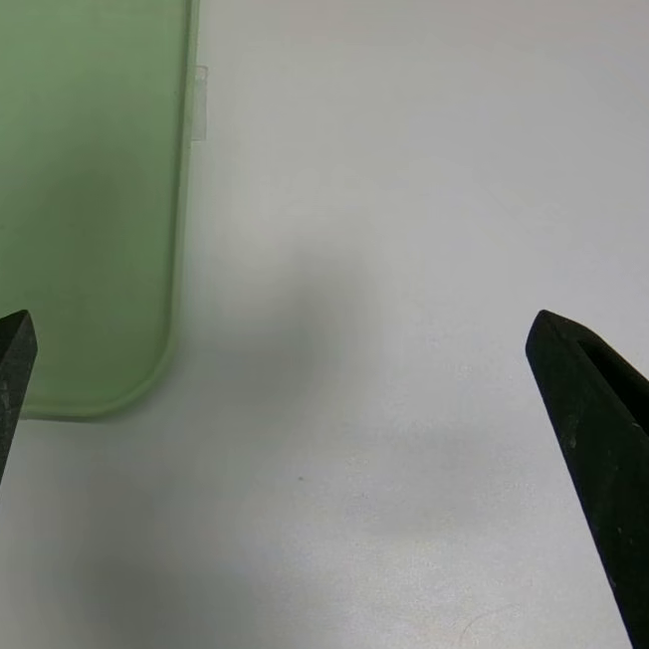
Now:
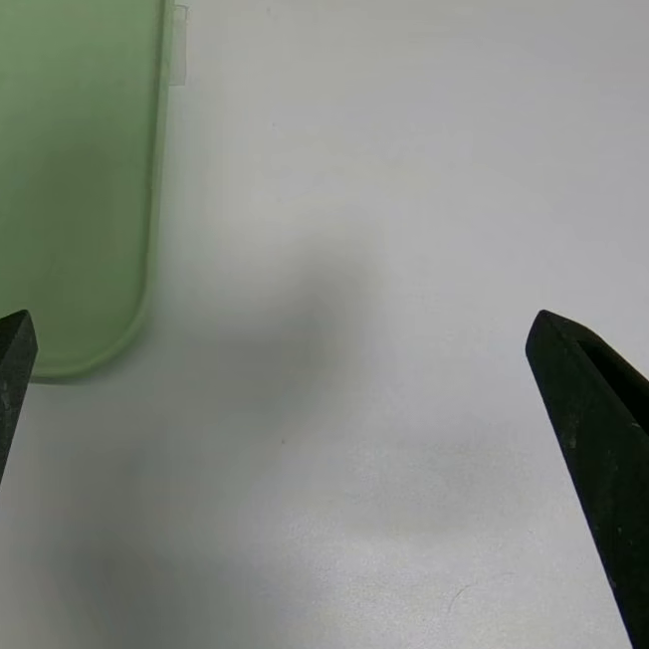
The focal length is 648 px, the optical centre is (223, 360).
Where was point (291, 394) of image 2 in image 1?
[303, 421]
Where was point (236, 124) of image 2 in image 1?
[248, 172]
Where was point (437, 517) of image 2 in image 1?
[442, 534]
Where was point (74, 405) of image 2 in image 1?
[102, 435]
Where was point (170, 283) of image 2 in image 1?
[189, 320]
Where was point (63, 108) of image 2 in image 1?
[87, 160]
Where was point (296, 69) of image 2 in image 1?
[302, 120]
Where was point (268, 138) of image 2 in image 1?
[277, 185]
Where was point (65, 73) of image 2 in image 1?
[89, 128]
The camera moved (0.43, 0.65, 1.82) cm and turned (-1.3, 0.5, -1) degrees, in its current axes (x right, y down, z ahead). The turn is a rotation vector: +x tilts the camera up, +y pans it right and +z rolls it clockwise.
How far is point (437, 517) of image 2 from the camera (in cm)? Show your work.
Same point in image 1: (442, 534)
Lens distortion: small
Without the rotation = (442, 534) rotated by (1.3, -0.5, 1) degrees = (432, 522)
Disparity in x = 432 - 437 = -5 px, too small to triangulate
Depth by eye ≈ 22.5 cm
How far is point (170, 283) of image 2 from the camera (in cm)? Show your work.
Same point in image 1: (189, 320)
Lens distortion: small
Without the rotation = (189, 320) rotated by (1.3, -0.5, 1) degrees = (184, 305)
Disparity in y = 305 - 283 = 22 px
Pixels from centre = 305 - 360 = -55 px
Depth = (focal length * move down - pixels from centre * move ahead) / disparity = (648 * 0.65 - (-55) * 1.82) / 22 = (421.2 - (-100.1)) / 22 = 521.3 / 22 = 23.7 cm
